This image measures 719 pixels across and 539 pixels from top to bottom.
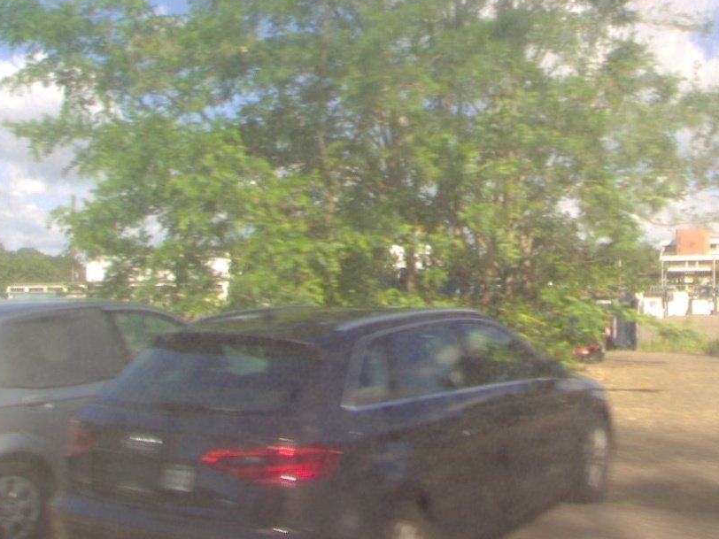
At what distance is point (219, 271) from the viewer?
367 inches

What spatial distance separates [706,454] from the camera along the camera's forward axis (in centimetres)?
742

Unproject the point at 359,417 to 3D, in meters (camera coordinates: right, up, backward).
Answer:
(0.01, -0.64, -3.91)

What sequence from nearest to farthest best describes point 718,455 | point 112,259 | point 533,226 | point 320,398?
point 320,398 < point 718,455 < point 112,259 < point 533,226

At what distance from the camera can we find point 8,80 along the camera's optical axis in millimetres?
9648

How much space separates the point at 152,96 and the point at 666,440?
6.92 meters

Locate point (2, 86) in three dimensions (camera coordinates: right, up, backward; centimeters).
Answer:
(-373, 185, -955)

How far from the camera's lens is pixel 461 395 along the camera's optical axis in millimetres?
4589

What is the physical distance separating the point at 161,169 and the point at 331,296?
2.39m

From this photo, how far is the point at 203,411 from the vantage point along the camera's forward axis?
3743mm

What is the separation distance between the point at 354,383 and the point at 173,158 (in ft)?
20.9

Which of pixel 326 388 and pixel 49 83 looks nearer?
pixel 326 388

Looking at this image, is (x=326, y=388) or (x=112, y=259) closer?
(x=326, y=388)

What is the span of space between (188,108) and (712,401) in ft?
24.4

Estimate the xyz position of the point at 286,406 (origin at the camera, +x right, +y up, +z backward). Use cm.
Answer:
(-31, -57, -377)

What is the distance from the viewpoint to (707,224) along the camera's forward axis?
13.4 metres

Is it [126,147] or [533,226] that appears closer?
[126,147]

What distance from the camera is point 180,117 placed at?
1023 centimetres

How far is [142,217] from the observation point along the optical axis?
11.2 metres

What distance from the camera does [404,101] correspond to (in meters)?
9.18

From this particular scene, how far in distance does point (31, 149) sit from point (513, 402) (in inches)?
220

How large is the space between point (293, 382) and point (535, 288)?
1320 centimetres

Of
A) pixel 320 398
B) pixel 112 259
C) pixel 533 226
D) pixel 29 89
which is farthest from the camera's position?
pixel 533 226
